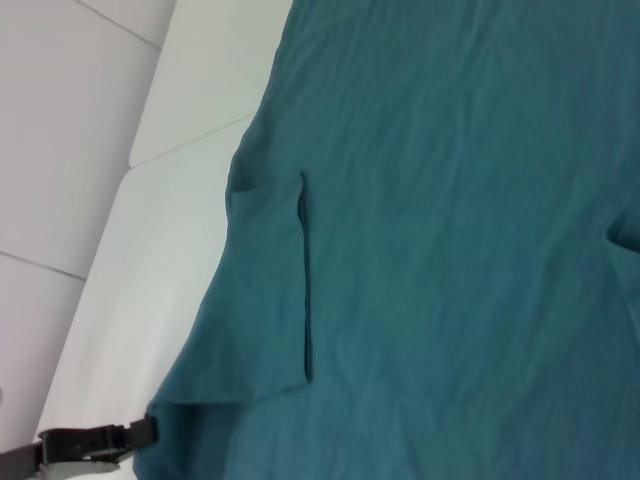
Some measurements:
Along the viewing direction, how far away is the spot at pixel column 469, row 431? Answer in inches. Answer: 12 inches.
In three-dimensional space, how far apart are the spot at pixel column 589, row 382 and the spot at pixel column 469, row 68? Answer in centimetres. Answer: 22 centimetres.
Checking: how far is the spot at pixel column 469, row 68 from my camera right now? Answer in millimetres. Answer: 405 millimetres.
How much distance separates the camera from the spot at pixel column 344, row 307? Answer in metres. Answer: 0.42 metres.
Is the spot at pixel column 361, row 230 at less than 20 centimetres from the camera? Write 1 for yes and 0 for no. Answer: 0
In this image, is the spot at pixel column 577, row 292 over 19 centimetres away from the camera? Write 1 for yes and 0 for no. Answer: 1
